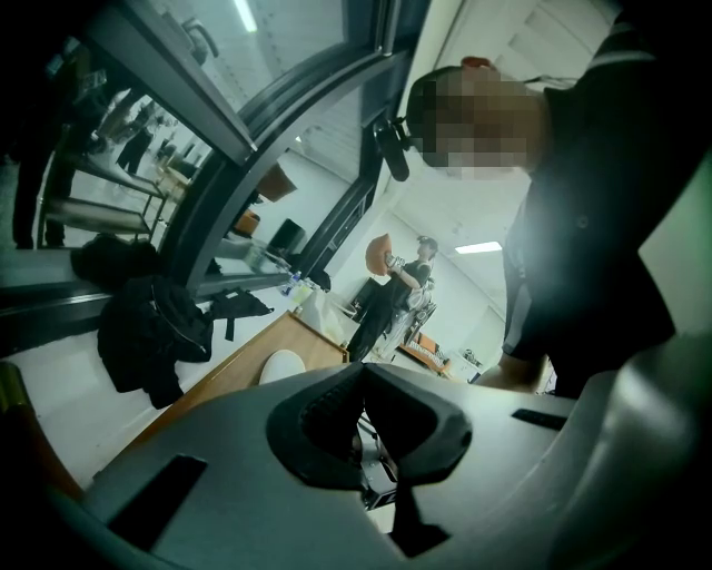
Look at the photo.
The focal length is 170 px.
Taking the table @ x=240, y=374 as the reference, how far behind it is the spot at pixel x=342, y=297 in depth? approximately 364 cm
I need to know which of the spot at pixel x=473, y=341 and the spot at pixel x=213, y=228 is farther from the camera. the spot at pixel x=473, y=341
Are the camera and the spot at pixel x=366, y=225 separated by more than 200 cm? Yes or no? yes
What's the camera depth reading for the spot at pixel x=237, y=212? approximately 51 cm
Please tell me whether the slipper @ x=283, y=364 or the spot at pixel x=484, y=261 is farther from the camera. the spot at pixel x=484, y=261
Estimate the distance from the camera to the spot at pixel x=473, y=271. approximately 389 cm
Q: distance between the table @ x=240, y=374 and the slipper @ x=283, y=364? approximately 10 cm
